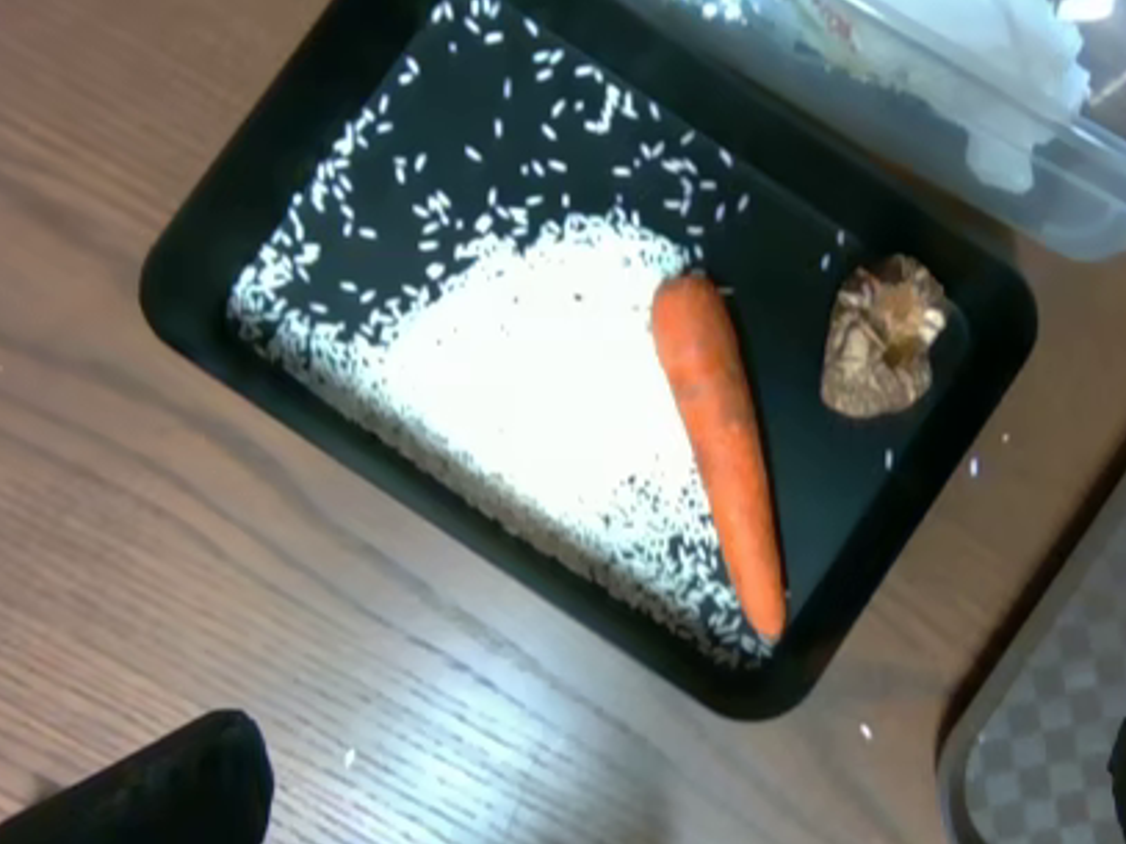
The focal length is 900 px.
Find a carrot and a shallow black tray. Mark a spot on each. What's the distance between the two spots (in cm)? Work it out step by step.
Carrot: at (687, 319), depth ≈ 32.5 cm
Shallow black tray: at (853, 505), depth ≈ 34.6 cm
Offset across the image ≈ 9.3 cm
Depth offset = 34.6 - 32.5 = 2.1 cm
Total distance = √(offset across the image² + depth offset²) = √(9.3² + 2.1²) = 9.5 cm
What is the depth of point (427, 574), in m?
0.346
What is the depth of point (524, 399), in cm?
34.5
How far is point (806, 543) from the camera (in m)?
0.344
